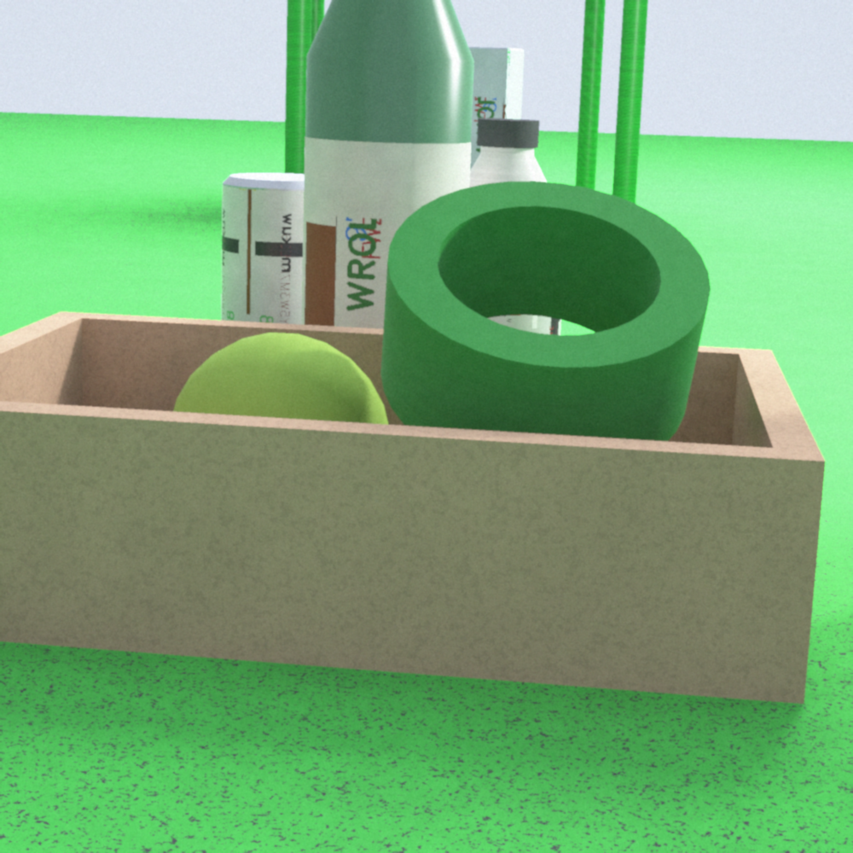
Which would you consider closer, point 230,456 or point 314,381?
point 230,456

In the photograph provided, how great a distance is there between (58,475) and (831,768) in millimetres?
245

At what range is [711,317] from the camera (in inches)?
50.65

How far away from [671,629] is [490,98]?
473mm

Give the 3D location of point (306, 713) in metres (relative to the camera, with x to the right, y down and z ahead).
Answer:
(-0.035, 0.083, 0.476)

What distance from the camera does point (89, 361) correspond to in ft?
2.289

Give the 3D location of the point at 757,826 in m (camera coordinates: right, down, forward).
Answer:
(0.083, 0.100, 0.414)

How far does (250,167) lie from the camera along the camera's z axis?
2.886 metres

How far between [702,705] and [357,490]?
12.1cm

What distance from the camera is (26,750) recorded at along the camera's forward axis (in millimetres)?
444

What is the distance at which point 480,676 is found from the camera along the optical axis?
50.8cm

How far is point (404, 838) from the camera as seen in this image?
0.402 meters

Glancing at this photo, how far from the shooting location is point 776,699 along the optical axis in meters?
0.498

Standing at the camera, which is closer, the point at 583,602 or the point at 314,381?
the point at 583,602

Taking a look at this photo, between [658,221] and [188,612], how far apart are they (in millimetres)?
216

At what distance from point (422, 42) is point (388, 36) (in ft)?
0.050

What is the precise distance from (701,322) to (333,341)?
187mm

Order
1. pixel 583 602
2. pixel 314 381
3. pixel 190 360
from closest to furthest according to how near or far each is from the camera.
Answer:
1. pixel 583 602
2. pixel 314 381
3. pixel 190 360

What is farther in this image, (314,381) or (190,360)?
(190,360)

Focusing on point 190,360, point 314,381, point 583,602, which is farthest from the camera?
point 190,360

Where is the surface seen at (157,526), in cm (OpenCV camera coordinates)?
(-8.3, 3.1, 51.1)

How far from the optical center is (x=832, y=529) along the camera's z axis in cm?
69.2

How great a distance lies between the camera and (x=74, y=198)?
84.52 inches
